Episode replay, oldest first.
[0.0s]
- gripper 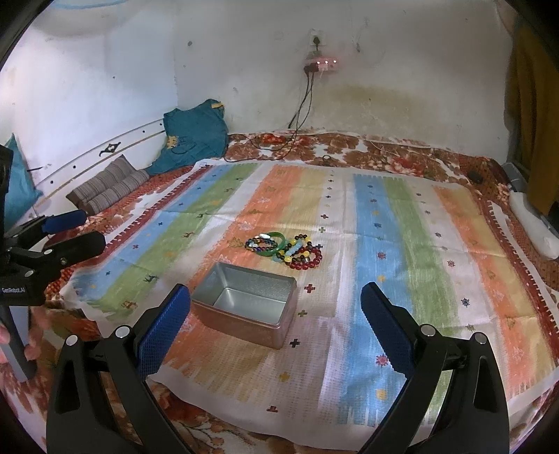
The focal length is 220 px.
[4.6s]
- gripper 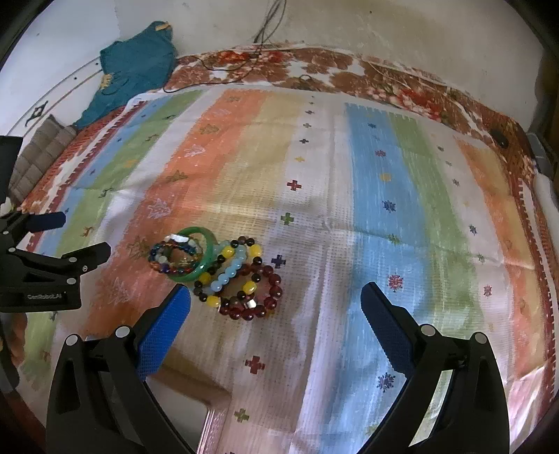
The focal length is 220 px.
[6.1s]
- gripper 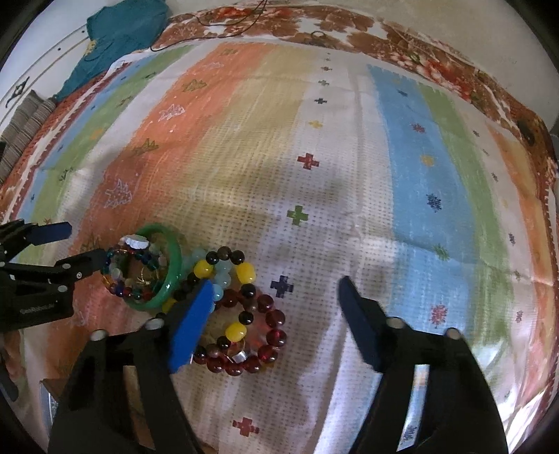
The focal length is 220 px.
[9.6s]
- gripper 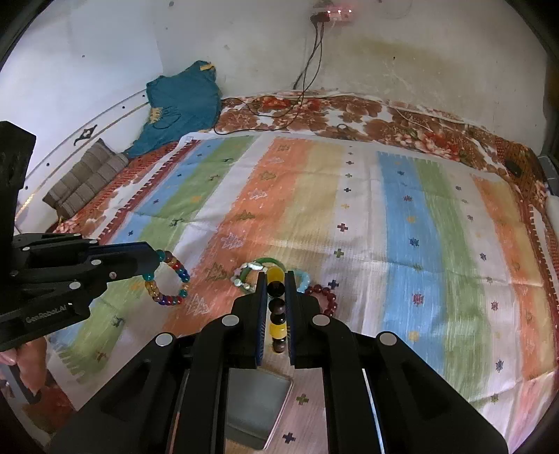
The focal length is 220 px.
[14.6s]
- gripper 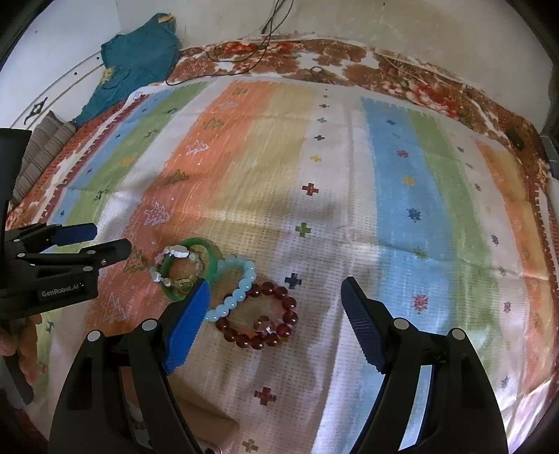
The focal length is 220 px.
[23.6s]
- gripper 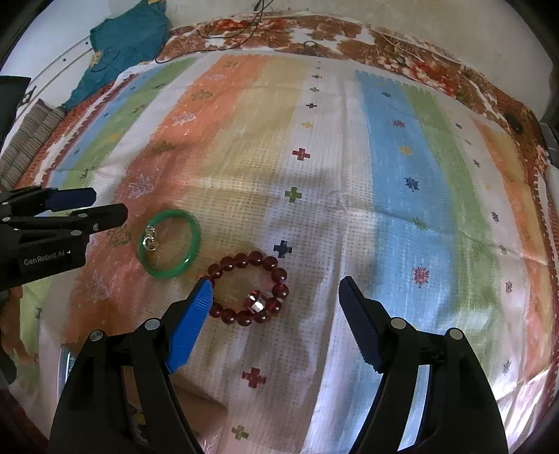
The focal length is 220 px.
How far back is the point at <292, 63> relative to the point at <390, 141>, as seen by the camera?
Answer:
Something like 110 mm.
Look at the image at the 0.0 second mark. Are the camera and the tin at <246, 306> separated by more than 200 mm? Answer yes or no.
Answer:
Yes
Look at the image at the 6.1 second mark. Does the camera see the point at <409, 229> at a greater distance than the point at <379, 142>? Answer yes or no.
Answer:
No
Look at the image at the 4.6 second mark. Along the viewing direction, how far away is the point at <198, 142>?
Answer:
363 mm.
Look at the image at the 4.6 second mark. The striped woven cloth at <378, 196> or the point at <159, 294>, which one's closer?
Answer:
I'd say the point at <159, 294>.
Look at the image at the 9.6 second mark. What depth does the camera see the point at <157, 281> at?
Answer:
It's 335 mm away.
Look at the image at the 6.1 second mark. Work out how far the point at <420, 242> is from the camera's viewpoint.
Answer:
164 mm, roughly.
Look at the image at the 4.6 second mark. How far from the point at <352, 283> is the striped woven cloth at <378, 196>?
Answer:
About 143 mm, straight-line.
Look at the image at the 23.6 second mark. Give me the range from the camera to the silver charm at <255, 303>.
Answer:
Approximately 161 mm.
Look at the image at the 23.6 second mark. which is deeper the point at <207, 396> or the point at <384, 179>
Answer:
I'd go with the point at <384, 179>.
